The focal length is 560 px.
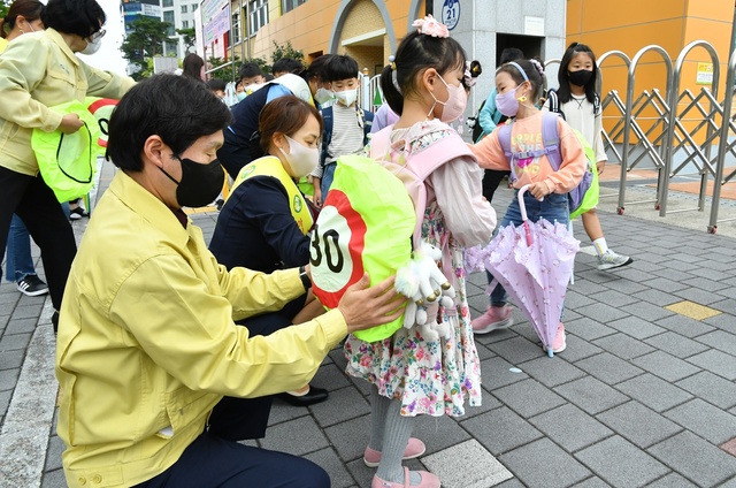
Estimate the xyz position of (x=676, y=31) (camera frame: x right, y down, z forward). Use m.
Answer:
(5.93, -4.07, 10.67)

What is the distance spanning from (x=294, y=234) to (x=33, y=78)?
1766mm

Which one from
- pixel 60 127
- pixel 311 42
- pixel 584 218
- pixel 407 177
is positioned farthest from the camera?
pixel 311 42

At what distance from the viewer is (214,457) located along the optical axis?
146cm

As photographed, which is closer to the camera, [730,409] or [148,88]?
[148,88]

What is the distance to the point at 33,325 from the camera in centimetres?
370

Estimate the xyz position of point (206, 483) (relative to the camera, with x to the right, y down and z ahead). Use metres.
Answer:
(-0.41, 0.60, 1.40)

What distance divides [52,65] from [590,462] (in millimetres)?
3250

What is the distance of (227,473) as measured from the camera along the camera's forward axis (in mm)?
1432

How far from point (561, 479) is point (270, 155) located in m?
1.82

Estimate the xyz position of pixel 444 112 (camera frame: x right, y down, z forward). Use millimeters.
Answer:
(280, -482, 2037)

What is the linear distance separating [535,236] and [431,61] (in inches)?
56.4

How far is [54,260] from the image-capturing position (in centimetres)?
331

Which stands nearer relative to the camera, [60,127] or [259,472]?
[259,472]

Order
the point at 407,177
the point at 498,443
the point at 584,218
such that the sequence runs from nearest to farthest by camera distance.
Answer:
the point at 407,177
the point at 498,443
the point at 584,218

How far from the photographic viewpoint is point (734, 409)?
2.58m

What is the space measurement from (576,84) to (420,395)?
332cm

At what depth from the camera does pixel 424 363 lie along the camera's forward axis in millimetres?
1902

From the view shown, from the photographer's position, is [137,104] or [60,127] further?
[60,127]

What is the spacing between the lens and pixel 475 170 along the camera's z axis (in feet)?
6.08

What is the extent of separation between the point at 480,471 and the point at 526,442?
292mm

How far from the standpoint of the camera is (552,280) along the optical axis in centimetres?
301

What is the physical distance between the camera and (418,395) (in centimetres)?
189
